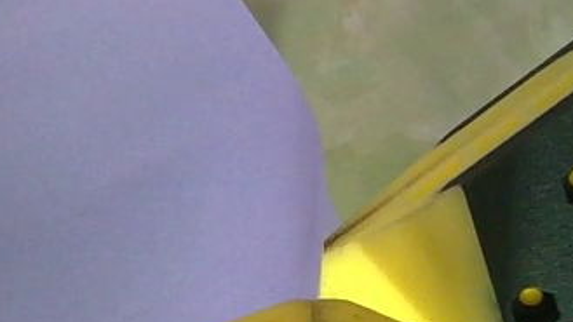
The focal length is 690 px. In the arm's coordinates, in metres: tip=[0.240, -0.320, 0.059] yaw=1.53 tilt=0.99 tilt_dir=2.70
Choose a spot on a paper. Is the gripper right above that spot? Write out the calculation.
Paper: at (37, 154)
Where the gripper would land: (195, 305)
Error right in the image ~ -0.033 m
Error up in the image ~ 0.025 m
Image right, in the arm's axes = (cos(yaw), sin(yaw)) = (cos(1.53), sin(1.53)) = (0.041, 0.999)
Image up, in the arm's axes = (-sin(yaw), cos(yaw)) = (-0.999, 0.041)
Move = error right * image right + error up * image up = -0.033 * (0.041, 0.999) + 0.025 * (-0.999, 0.041) = (-0.026, -0.032) m
Target = tip + move = (0.240, -0.320) + (-0.026, -0.032) = (0.214, -0.352) m
Length of the move = sqrt((-0.026)**2 + (-0.032)**2) = 0.041 m
Lined up (within 0.02 m)? 0.041 >= 0.02, so no
